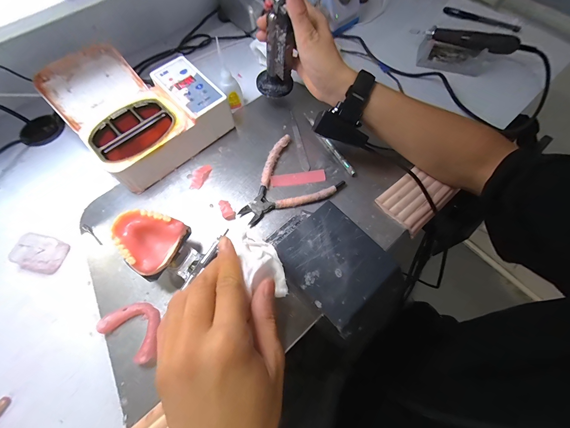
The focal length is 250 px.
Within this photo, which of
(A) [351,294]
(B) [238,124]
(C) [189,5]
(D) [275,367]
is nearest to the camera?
(D) [275,367]

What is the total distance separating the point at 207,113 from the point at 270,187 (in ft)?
0.454

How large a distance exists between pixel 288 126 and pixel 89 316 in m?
0.374

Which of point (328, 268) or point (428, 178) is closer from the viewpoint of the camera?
point (328, 268)

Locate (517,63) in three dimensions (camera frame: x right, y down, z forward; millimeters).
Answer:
(420, -272, 451)

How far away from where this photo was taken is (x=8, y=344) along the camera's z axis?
28.4 cm

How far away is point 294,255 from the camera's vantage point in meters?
0.232

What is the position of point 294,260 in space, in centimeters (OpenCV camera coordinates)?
(0.9, 4.3, 23.0)

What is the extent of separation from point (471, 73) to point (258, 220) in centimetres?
49.5

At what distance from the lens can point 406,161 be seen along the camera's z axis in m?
0.362

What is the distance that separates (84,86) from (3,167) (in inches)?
7.08

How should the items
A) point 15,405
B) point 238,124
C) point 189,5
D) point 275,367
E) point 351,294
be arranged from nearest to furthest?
point 275,367 → point 351,294 → point 15,405 → point 238,124 → point 189,5

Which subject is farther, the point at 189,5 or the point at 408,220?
the point at 189,5

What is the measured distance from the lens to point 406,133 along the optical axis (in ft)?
1.072

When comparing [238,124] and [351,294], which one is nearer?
[351,294]

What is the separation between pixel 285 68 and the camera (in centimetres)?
36.2

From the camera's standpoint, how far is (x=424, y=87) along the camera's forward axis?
1.512 feet

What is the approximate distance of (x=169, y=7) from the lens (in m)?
0.499

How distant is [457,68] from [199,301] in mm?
596

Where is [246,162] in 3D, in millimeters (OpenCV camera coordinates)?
(-59, -79, 385)

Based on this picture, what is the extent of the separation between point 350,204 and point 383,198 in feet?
0.149

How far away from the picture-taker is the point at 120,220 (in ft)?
0.848

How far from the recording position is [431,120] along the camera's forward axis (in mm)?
316
